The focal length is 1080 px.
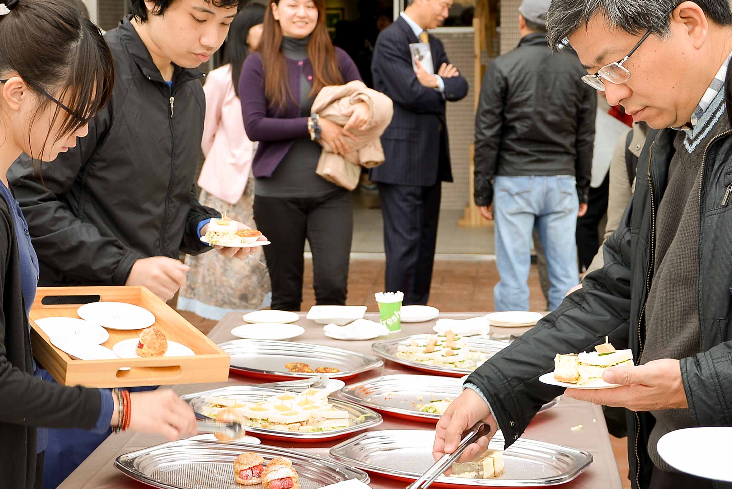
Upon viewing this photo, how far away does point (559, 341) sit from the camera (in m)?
2.45

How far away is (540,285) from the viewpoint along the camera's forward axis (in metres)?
7.69

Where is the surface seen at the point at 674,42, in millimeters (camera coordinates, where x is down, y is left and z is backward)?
(-389, -592, -2088)

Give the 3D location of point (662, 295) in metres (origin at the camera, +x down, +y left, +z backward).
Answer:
(0.10, -0.58, -2.13)

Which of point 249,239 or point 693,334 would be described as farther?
point 249,239

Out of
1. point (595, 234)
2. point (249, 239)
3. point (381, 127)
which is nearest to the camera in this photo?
point (249, 239)

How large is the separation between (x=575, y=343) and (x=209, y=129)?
3503mm

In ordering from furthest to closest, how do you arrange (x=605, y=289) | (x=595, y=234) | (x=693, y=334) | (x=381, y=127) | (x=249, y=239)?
(x=595, y=234) → (x=381, y=127) → (x=249, y=239) → (x=605, y=289) → (x=693, y=334)

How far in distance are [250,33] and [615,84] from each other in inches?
154

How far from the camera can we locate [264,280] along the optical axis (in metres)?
5.46

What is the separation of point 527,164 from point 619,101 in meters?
3.62

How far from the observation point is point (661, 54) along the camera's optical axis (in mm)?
2094

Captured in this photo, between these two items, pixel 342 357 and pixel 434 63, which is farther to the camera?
pixel 434 63

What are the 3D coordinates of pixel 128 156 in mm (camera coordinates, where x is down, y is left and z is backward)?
(-232, 624, -2817)

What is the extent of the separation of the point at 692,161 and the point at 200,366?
104 cm

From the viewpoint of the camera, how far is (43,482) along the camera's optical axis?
2426 mm

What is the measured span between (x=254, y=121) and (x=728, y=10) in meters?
3.26

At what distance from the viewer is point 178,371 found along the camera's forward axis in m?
2.07

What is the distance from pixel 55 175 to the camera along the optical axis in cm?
269

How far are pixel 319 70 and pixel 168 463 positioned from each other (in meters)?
3.28

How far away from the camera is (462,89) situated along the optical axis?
19.9ft

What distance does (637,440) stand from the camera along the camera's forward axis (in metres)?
2.40
